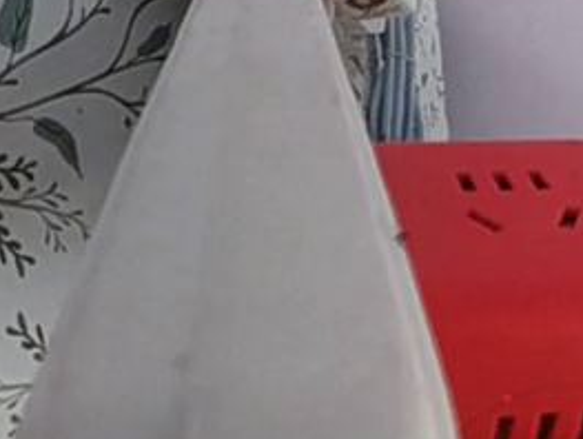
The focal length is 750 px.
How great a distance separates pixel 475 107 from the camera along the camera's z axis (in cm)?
80.0

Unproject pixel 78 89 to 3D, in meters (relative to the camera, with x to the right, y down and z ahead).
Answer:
(-0.070, -0.043, 0.241)

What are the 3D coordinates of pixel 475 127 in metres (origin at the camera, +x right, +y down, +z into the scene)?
(0.200, -0.099, 0.803)

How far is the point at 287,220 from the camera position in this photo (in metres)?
0.071

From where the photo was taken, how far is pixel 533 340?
9.2 centimetres

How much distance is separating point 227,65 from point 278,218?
1.90 inches

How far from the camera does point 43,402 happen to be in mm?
52

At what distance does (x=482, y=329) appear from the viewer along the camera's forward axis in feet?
0.299

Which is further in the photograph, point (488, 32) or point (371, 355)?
point (488, 32)

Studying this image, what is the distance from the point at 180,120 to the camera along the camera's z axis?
0.093 meters

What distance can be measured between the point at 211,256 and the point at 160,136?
0.028 m

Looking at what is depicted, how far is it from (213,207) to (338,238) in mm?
13

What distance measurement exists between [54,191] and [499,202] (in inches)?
6.23

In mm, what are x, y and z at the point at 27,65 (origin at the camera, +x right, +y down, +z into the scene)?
(-81, -47, 219)

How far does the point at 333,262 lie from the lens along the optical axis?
6.5 cm

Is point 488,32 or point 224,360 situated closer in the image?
point 224,360

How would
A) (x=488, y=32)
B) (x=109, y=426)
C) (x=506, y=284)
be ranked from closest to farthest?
(x=109, y=426), (x=506, y=284), (x=488, y=32)

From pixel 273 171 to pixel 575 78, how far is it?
0.755 meters

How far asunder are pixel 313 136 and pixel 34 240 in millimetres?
155

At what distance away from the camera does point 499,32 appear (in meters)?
0.777

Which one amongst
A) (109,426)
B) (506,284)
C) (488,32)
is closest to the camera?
(109,426)

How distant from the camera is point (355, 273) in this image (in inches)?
2.54
